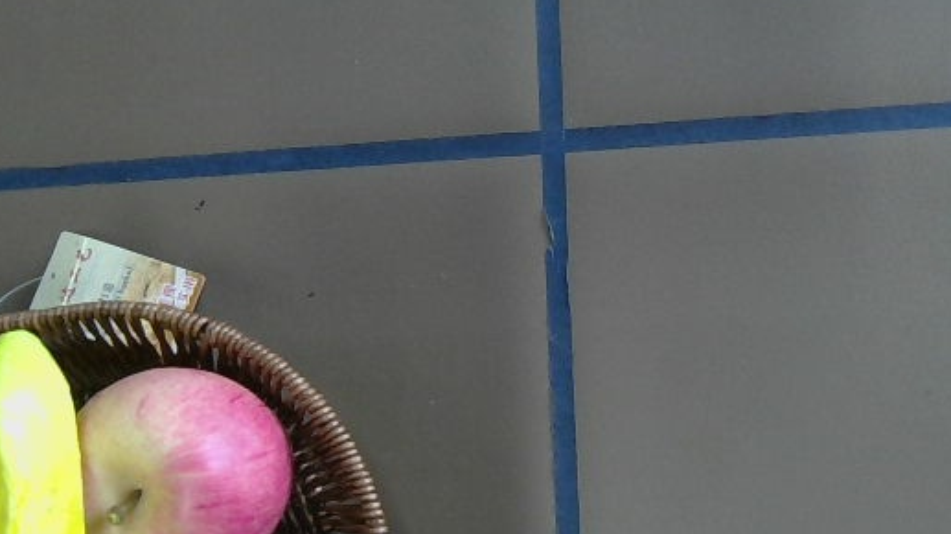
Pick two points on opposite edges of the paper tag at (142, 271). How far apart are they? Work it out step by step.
Actual size ~ 6.8 cm
Opposite edges: (47, 270), (194, 272)
Apparent size = sqrt((194 - 47)**2 + (272 - 270)**2) = 147 px
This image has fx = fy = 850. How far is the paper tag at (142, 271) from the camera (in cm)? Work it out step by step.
Distance from the camera = focal length * actual size / apparent size = 850 * 6.8 / 147 = 39.3 cm
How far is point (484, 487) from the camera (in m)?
0.370
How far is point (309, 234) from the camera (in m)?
0.376
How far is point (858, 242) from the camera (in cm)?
35.2
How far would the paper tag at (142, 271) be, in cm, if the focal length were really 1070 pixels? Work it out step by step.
Distance from the camera = focal length * actual size / apparent size = 1070 * 6.8 / 147 = 49.5 cm
